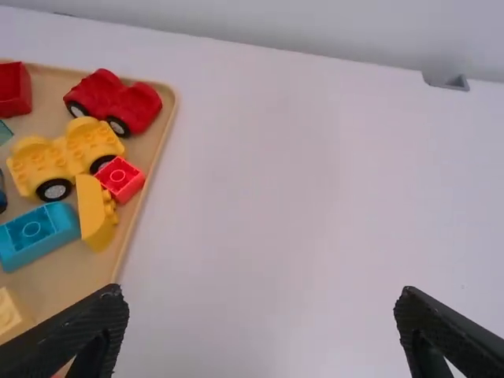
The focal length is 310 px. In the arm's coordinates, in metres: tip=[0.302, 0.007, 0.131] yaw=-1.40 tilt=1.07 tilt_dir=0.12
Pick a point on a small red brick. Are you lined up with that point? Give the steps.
Small red brick: at (119, 179)
Spot straight below the gripper: (240, 364)
Offset right in the picture ≈ -0.119 m
Offset up in the picture ≈ 0.149 m
Picture right, in the arm's axes = (cos(yaw), sin(yaw)) = (cos(-1.40), sin(-1.40)) = (0.170, -0.985)
Picture up, in the arm's axes = (-sin(yaw), cos(yaw)) = (0.985, 0.170)
Move = offset right * picture right + offset up * picture up = -0.119 * (0.170, -0.985) + 0.149 * (0.985, 0.170) = (0.127, 0.143) m
Target = tip + move = (0.302, 0.007) + (0.127, 0.143) = (0.429, 0.150) m
Distance to move = sqrt(0.127^2 + 0.143^2) = 0.191 m
Lined up (within 0.02 m)? 0.191 >= 0.02, so no
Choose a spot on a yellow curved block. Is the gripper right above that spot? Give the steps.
Yellow curved block: at (95, 211)
Spot straight below the gripper: (240, 364)
Offset right in the picture ≈ -0.124 m
Offset up in the picture ≈ 0.106 m
Picture right, in the arm's axes = (cos(yaw), sin(yaw)) = (cos(-1.40), sin(-1.40)) = (0.170, -0.985)
Picture up, in the arm's axes = (-sin(yaw), cos(yaw)) = (0.985, 0.170)
Move = offset right * picture right + offset up * picture up = -0.124 * (0.170, -0.985) + 0.106 * (0.985, 0.170) = (0.083, 0.140) m
Target = tip + move = (0.302, 0.007) + (0.083, 0.140) = (0.385, 0.147) m
Distance to move = sqrt(0.083^2 + 0.140^2) = 0.163 m
Lined up (within 0.02 m)? 0.163 >= 0.02, so no
